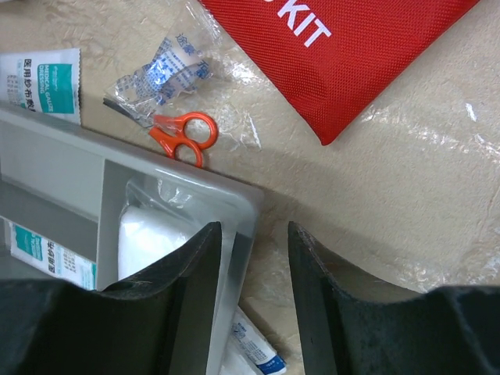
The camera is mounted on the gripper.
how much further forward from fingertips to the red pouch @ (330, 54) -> Something like 6.3cm.
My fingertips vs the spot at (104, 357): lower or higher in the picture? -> The fingertips are higher in the picture.
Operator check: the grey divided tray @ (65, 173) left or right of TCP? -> The grey divided tray @ (65, 173)? left.
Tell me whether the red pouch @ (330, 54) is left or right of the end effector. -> Confirmed: right.
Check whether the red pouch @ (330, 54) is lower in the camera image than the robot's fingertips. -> No.
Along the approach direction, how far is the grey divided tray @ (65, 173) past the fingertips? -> 7.7cm from the fingertips.
